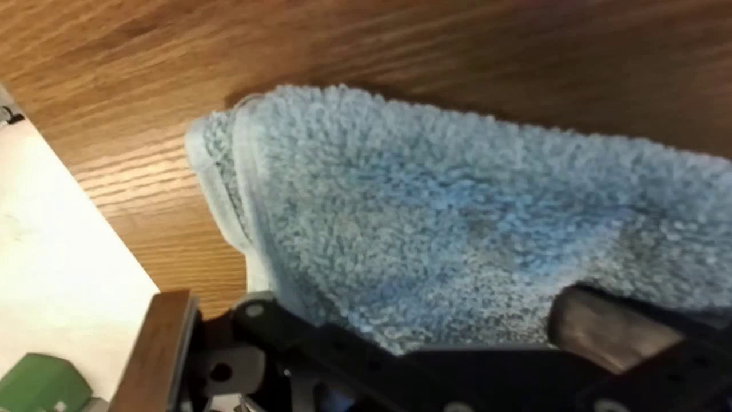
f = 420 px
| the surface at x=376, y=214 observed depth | 12.5 cm |
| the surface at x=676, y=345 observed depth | 8.6 cm |
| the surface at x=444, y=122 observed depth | 11.3 cm |
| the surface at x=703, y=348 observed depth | 8.4 cm |
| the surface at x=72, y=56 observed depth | 13.5 cm |
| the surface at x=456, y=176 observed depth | 11.6 cm |
